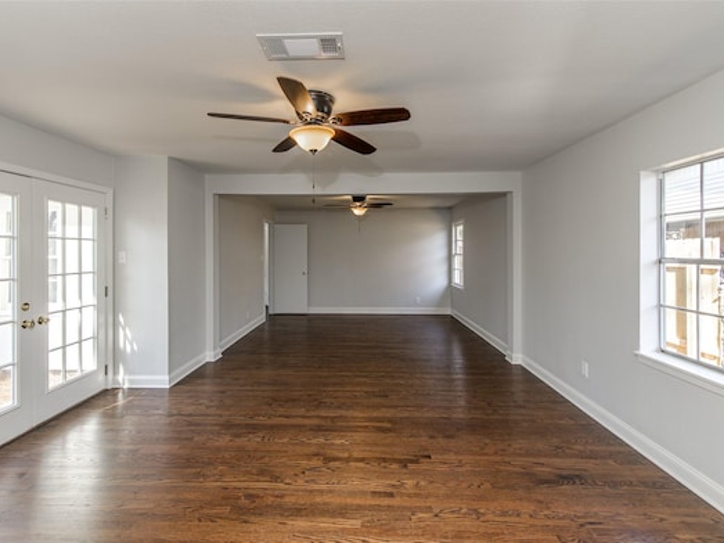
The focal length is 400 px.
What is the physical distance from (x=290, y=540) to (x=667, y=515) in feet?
6.45

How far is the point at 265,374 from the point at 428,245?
527cm

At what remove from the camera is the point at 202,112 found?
8.89ft

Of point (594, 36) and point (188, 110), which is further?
point (188, 110)

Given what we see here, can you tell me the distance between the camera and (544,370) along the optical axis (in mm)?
4361

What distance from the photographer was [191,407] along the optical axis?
11.4 ft

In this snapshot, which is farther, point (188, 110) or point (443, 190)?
point (443, 190)

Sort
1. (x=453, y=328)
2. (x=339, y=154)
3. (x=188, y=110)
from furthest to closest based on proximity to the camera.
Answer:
(x=453, y=328) → (x=339, y=154) → (x=188, y=110)

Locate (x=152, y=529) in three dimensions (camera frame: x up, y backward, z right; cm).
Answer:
(-129, -194, -105)

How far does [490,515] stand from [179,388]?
10.3ft

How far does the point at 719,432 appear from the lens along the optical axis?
7.32 feet

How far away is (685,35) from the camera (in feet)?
6.01

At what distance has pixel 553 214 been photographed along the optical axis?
13.5ft

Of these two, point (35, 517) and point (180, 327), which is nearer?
point (35, 517)

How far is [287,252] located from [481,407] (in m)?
5.96

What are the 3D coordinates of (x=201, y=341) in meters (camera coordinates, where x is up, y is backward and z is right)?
(-0.87, -4.83, -2.01)

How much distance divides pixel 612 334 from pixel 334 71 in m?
2.79

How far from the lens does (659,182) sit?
9.17 feet

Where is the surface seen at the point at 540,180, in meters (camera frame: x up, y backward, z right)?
(0.98, -4.39, 1.92)

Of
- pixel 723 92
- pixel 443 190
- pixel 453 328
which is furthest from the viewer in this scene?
pixel 453 328

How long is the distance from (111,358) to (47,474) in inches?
66.9

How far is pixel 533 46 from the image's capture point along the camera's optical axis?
190 cm

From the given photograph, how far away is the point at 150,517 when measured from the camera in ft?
6.66
